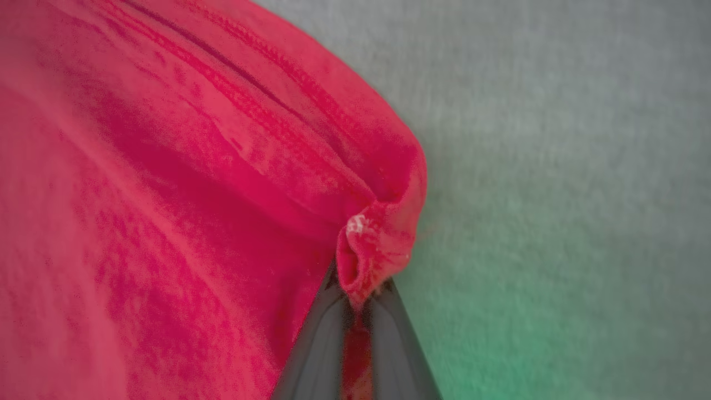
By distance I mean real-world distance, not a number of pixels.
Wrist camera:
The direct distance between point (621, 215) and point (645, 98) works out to 0.04 m.
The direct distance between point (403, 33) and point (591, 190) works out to 0.09 m.
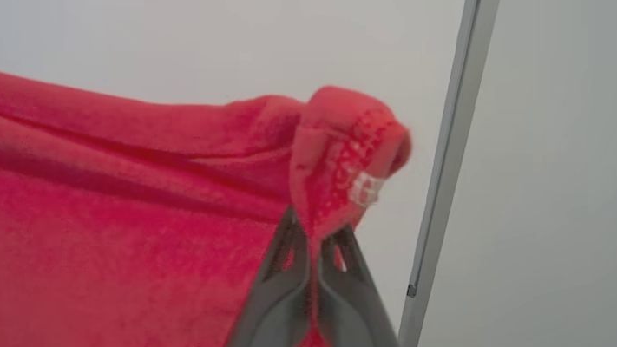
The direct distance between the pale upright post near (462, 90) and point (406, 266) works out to 0.22 m.
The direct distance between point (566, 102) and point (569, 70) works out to 0.03 m.
